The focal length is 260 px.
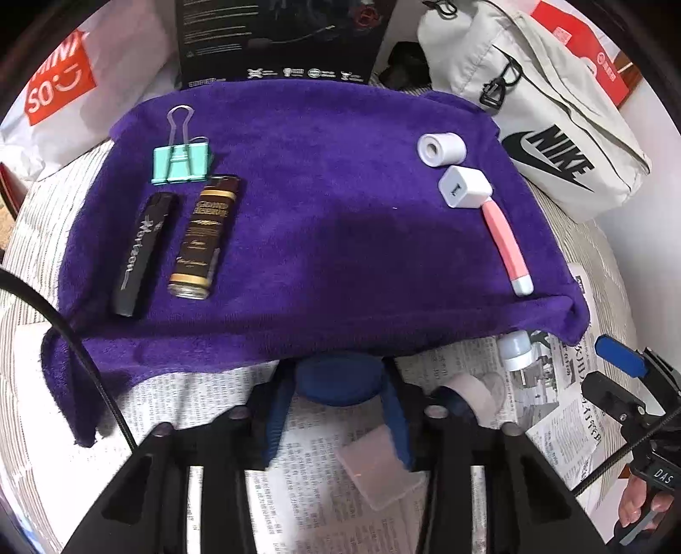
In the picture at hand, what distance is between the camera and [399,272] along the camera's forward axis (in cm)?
15.0

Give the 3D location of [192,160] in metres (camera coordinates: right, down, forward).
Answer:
(-0.095, -0.089, 0.137)

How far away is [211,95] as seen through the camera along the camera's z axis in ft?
0.479

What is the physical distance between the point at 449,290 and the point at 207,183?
16.5 centimetres

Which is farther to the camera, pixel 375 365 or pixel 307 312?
pixel 307 312

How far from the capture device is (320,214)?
0.153m

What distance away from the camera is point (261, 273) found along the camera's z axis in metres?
0.133

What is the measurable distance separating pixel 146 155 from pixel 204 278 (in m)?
0.123

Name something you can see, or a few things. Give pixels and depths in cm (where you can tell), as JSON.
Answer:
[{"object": "brown-gold tube", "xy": [207, 239], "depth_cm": 12.4}, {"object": "pink razor", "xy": [507, 243], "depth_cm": 16.3}, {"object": "Miniso bag", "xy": [55, 81]}, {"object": "purple towel", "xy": [324, 205], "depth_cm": 15.6}, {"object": "white cube charger", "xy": [464, 186], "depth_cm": 15.8}, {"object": "dark blue round lid", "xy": [339, 379], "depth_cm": 9.9}]

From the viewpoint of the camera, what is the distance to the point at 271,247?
0.139 meters

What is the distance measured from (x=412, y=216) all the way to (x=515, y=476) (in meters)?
0.159

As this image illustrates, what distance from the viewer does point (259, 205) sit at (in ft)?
0.484

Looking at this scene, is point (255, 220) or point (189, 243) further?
point (255, 220)

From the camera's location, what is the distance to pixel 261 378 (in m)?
0.121

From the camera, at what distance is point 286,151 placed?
6.60 inches

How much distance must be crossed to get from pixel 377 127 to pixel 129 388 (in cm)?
26.4

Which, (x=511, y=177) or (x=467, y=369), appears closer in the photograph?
(x=467, y=369)

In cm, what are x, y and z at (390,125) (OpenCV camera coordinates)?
(4.9, -15.3, 19.6)
